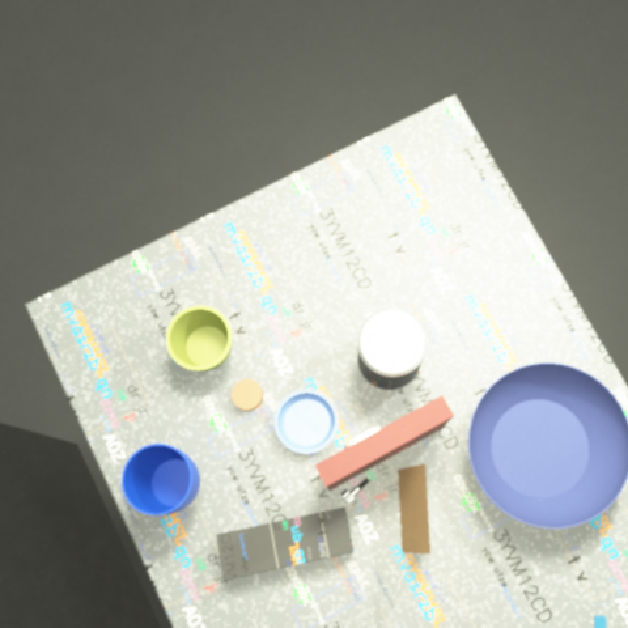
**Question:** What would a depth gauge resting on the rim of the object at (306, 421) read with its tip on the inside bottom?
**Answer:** 1.5 centimeters.

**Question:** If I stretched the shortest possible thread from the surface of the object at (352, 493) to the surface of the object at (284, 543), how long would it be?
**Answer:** 0.7 centimeters.

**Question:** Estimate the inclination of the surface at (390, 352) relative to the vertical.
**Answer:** 90°.

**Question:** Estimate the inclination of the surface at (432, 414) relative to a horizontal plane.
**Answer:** 0°.

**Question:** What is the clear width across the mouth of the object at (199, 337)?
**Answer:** 6.5 centimeters.

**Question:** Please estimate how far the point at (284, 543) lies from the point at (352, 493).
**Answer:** 9.3 centimeters.

